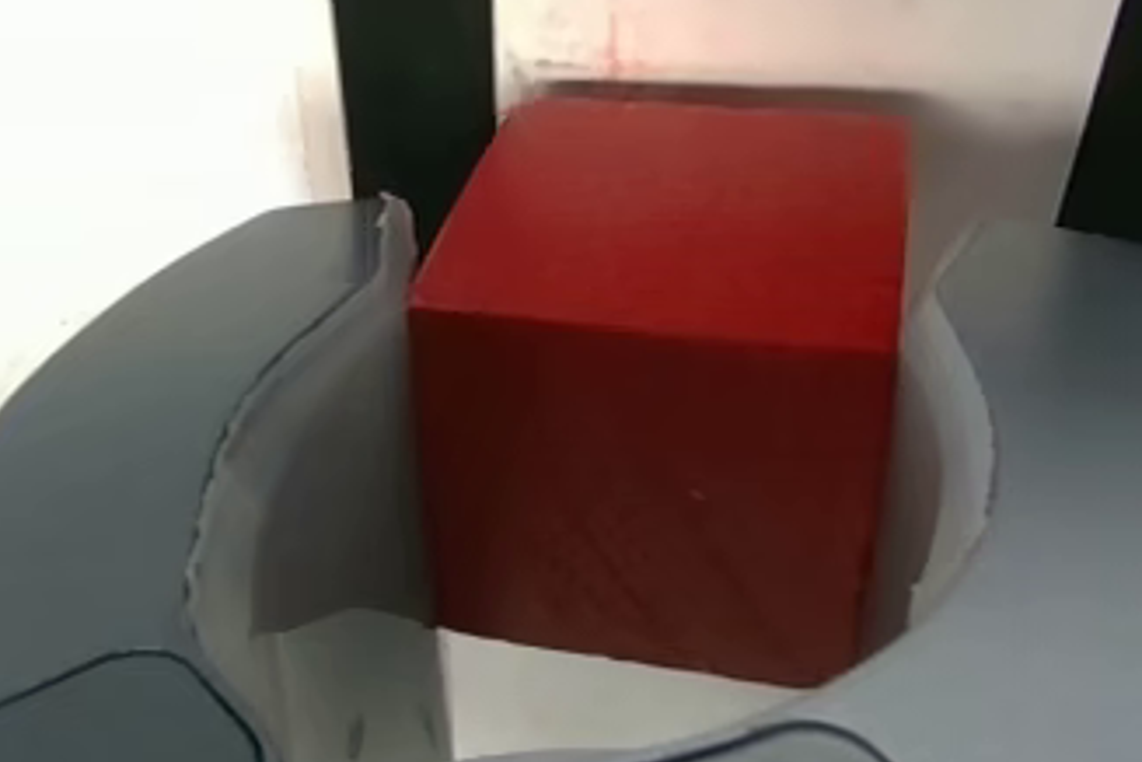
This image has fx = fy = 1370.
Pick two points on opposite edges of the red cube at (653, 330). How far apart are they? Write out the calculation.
Actual size ≈ 5.5 cm
Edges: (626, 659), (672, 105)
Size in pixels = √((672 - 626)² + (659 - 105)²) = 556 px
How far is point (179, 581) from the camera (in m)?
0.078
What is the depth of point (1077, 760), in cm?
6.0
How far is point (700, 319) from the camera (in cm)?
10.6
